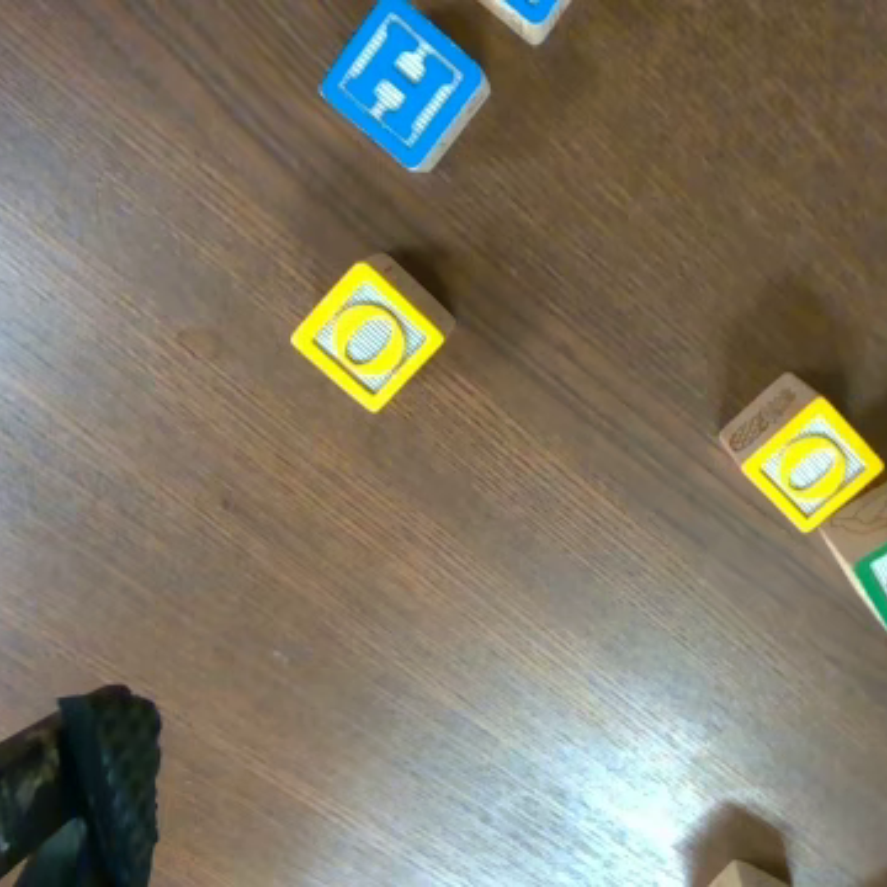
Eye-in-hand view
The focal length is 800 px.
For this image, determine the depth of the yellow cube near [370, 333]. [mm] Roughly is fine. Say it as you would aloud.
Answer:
two hundred thirteen millimetres
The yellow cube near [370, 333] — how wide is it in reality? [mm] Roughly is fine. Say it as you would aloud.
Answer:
thirty-one millimetres
